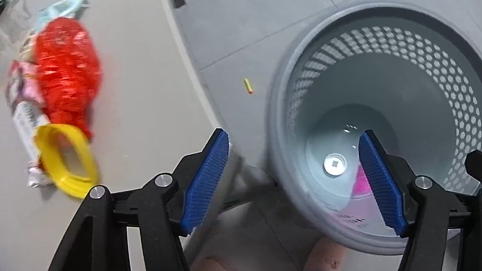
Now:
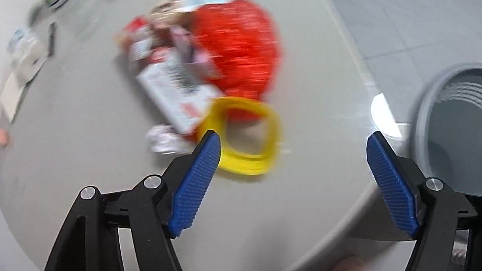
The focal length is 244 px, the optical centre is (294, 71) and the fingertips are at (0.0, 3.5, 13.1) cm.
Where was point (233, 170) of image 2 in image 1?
[73, 193]
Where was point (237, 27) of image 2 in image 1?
[50, 51]
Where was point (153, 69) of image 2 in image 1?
[19, 109]
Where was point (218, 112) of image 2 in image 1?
[45, 139]
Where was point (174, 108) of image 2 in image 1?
[28, 143]
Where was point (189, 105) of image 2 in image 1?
[34, 137]
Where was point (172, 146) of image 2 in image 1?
[34, 179]
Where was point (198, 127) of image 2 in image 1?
[40, 158]
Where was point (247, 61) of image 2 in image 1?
[58, 83]
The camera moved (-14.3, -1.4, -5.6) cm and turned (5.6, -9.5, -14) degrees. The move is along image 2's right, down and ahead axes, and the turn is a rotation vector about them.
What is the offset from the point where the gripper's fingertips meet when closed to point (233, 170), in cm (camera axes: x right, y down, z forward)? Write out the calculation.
In image 1: (73, 193)
Lens distortion: too large to triangulate
Depth ≈ 21.1 cm
Right of the camera ≈ -5.7 cm
Down from the camera ≈ 9.3 cm
Offset = (right, down, depth) - fingertips = (-5.7, 9.3, 21.1) - (0.0, 3.5, 13.1) = (-5.7, 5.8, 8.0) cm
Between the fingers? no
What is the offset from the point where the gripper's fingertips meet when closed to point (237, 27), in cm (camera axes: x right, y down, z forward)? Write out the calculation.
In image 1: (50, 51)
Lens distortion: too large to triangulate
Depth ≈ 24.2 cm
Right of the camera ≈ -5.9 cm
Down from the camera ≈ -4.4 cm
Offset = (right, down, depth) - fingertips = (-5.9, -4.4, 24.2) - (0.0, 3.5, 13.1) = (-5.9, -7.9, 11.1) cm
Between the fingers? no
